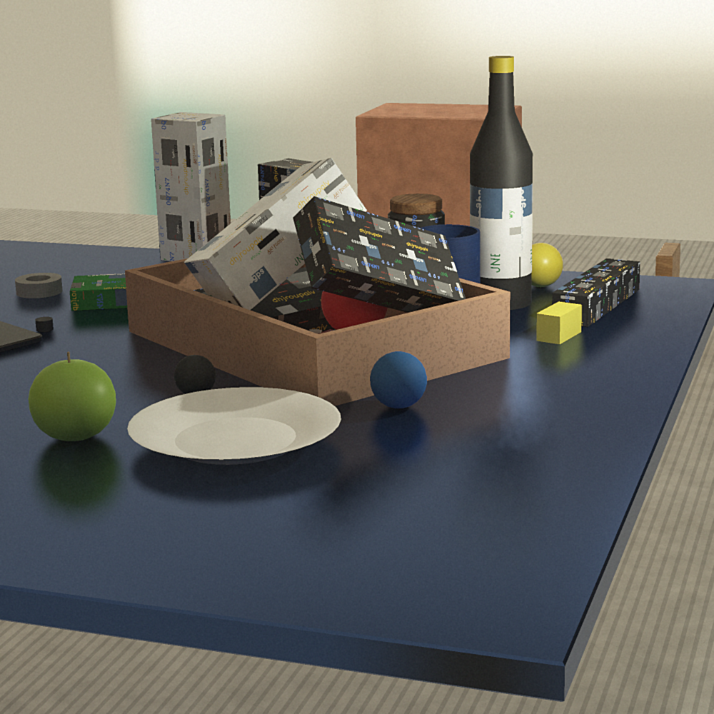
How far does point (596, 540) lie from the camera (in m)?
1.186

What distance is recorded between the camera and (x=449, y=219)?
14.725 ft

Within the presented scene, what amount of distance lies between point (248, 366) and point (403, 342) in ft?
0.558

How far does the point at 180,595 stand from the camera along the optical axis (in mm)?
1111

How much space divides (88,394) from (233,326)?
0.242 metres

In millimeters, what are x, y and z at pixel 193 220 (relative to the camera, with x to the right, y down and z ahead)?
(-226, -189, 2083)

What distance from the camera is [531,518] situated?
4.037 feet

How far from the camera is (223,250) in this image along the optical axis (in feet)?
5.270

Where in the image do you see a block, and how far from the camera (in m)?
(559, 323), 1.688 m

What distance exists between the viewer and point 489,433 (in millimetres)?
1426

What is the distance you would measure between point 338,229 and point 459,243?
0.229m

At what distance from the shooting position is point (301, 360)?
150.6 centimetres

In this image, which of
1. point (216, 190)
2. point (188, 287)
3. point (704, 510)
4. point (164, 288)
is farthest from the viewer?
point (704, 510)

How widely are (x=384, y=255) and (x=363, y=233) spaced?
33mm

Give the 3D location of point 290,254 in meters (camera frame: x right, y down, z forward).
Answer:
(-0.073, -0.112, 1.643)

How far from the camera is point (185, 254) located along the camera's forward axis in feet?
6.914

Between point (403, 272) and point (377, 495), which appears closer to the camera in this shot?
point (377, 495)

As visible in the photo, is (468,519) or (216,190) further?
(216,190)
